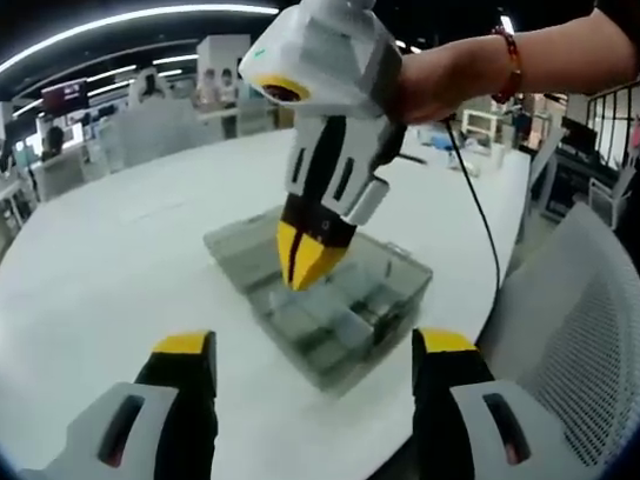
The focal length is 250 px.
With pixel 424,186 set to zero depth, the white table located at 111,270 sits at -11 inches.
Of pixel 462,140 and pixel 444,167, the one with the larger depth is pixel 462,140.
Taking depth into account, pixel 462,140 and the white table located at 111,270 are 54 inches apart.
